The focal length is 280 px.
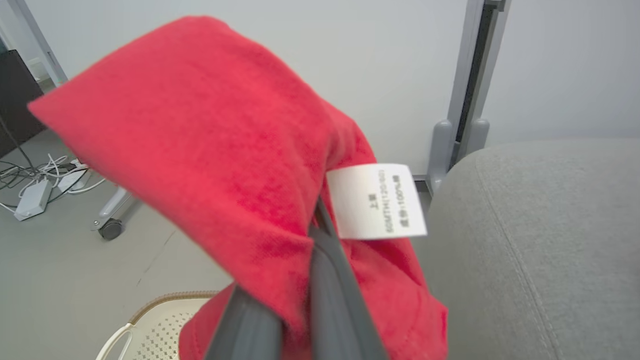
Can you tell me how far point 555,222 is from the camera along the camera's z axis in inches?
11.07

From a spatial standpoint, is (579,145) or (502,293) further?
(579,145)

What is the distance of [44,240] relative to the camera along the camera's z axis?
0.80 m

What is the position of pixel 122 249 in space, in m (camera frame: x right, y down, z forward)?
(-0.563, 0.198, 0.749)

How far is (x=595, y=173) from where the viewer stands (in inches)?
12.58

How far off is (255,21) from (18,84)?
1.77 meters

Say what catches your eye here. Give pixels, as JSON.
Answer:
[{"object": "cloth", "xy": [222, 146]}]

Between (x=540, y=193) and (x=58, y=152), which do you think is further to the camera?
(x=58, y=152)

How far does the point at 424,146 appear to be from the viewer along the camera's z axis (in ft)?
2.37

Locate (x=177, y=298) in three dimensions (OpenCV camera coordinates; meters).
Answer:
(-0.243, 0.203, 0.458)

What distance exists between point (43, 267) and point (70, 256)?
0.07 meters

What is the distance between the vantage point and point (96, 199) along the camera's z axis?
0.94 meters

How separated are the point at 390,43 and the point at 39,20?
2.629 feet

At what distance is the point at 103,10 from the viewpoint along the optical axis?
1.828 ft

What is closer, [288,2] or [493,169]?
[493,169]

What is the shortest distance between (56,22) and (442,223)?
2.987 ft

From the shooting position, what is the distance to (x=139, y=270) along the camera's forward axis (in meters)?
0.69

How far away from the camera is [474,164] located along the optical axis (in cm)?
40.6
